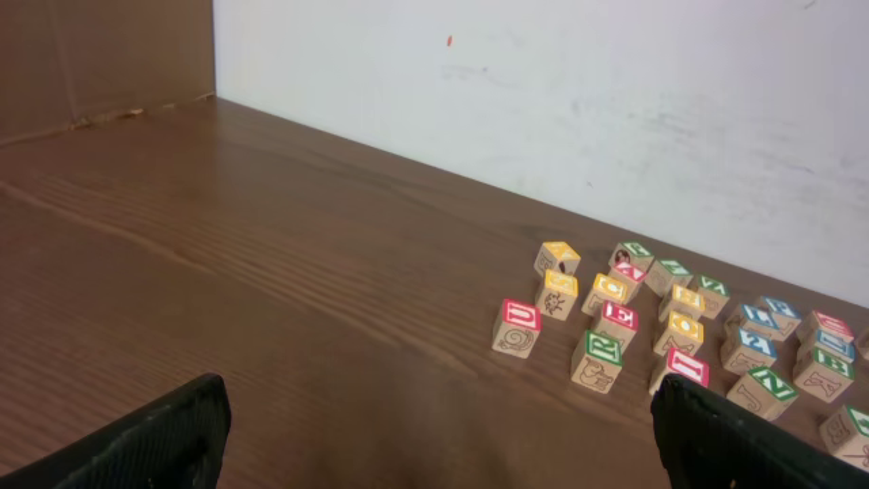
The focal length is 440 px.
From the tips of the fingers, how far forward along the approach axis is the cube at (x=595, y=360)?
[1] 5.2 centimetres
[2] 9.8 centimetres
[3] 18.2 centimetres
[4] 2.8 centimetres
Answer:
[3]
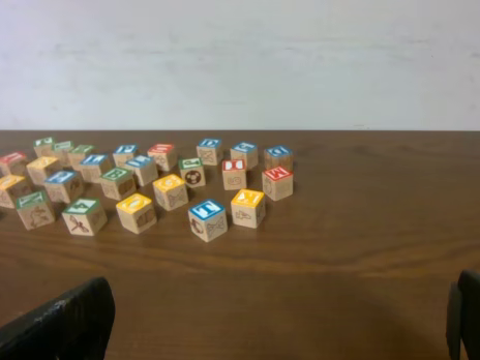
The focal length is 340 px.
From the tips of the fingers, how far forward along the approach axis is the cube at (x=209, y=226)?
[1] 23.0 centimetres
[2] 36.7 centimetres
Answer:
[1]
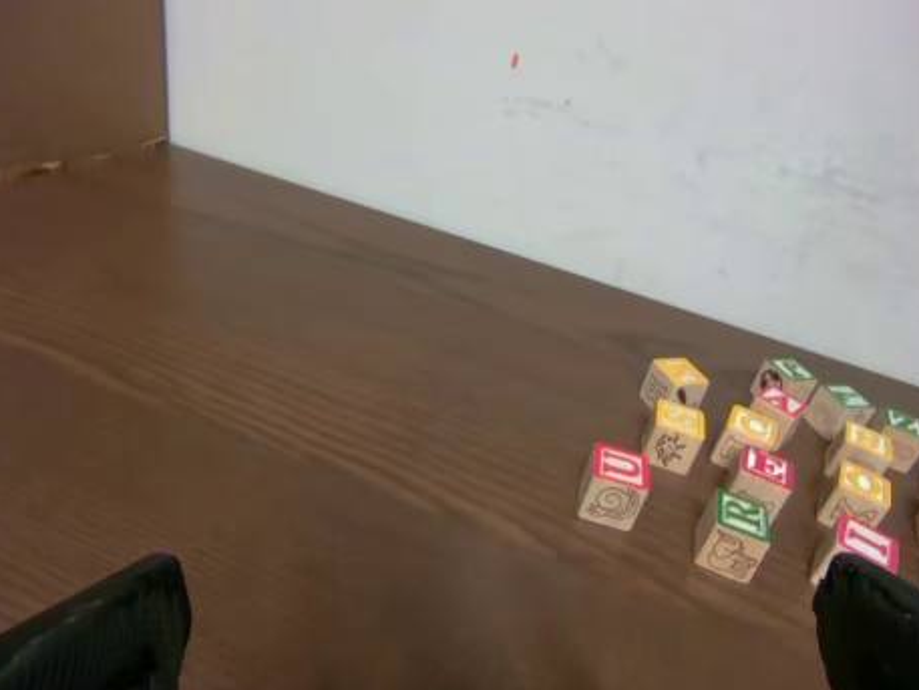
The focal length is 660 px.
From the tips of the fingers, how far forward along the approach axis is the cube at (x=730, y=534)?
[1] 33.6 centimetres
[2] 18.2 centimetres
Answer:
[2]
